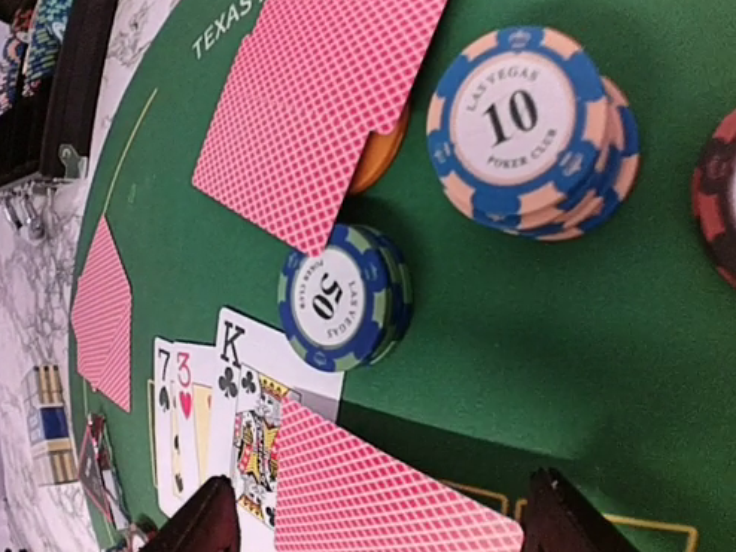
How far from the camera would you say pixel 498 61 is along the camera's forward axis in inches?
3.82

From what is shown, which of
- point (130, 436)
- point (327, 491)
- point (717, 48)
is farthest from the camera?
point (130, 436)

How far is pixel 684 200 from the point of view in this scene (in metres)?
0.088

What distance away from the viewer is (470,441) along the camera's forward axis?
0.391 feet

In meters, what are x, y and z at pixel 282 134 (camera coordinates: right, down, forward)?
(-0.027, -0.044, 0.157)

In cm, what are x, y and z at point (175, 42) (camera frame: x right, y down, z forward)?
(-9.6, -11.4, 22.3)

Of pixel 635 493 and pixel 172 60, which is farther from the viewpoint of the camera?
pixel 172 60

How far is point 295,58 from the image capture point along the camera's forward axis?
6.16 inches

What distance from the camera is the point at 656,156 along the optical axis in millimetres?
92

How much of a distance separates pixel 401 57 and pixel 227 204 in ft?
0.265

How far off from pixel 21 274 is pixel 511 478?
49.6 centimetres

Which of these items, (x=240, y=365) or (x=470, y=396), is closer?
(x=470, y=396)

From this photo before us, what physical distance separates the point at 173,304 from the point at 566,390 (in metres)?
0.165

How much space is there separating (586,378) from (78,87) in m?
0.335

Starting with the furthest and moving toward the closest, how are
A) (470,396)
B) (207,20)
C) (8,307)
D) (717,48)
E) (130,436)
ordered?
1. (8,307)
2. (130,436)
3. (207,20)
4. (470,396)
5. (717,48)

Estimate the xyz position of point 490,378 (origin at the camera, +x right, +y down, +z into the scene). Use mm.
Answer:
(29, 24, 116)

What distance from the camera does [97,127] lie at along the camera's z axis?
0.295 meters

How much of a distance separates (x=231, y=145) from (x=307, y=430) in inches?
4.02

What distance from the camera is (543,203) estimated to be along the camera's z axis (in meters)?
0.091

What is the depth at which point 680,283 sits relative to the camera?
0.089 meters

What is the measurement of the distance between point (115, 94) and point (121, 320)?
14.1 centimetres

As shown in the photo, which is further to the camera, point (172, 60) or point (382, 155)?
point (172, 60)

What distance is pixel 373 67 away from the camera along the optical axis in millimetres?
133
